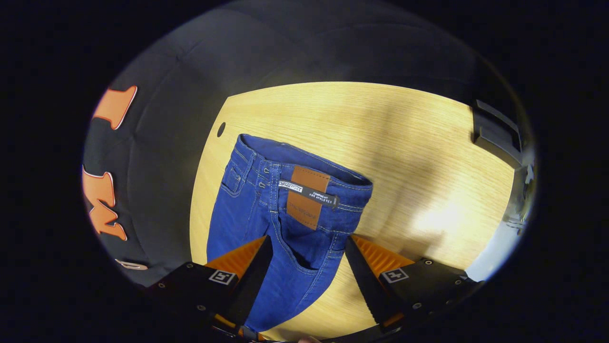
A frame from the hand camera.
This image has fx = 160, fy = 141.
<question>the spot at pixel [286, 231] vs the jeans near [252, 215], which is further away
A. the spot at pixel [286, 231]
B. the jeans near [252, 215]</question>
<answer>B. the jeans near [252, 215]</answer>
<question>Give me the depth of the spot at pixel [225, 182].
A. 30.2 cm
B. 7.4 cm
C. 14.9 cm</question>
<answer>A. 30.2 cm</answer>
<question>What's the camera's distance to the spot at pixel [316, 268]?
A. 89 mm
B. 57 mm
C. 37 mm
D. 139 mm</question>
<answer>D. 139 mm</answer>
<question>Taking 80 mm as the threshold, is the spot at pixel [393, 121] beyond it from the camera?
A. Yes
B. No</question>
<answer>A. Yes</answer>
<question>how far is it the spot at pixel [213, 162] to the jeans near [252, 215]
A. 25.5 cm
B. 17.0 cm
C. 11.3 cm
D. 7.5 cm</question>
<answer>A. 25.5 cm</answer>
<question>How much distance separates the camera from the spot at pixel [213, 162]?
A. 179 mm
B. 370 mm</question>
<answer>B. 370 mm</answer>
